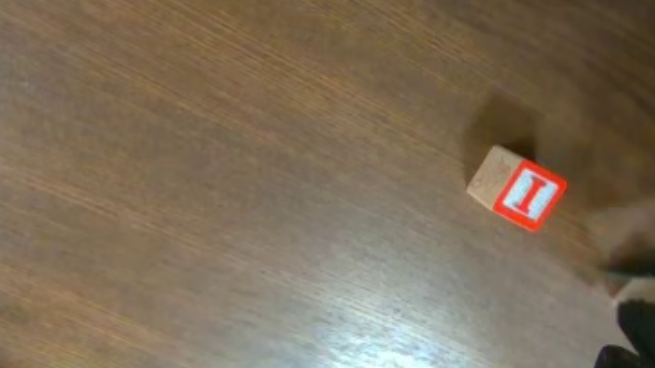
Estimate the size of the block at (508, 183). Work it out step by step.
Real size ≈ 4.0 cm
Edge pixels: (480, 168), (551, 208)
Size in pixels = sqrt((551 - 480)^2 + (208 - 168)^2) = 81 px
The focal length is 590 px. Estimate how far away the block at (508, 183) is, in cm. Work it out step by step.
Depth = focal length * real size / size in pixels = 590 * 4.0 / 81 = 29.1 cm
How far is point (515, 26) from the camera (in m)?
0.297
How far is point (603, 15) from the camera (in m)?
0.300
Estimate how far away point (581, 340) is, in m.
0.362
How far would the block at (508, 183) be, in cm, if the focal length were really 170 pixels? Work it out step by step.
Depth = focal length * real size / size in pixels = 170 * 4.0 / 81 = 8.4 cm
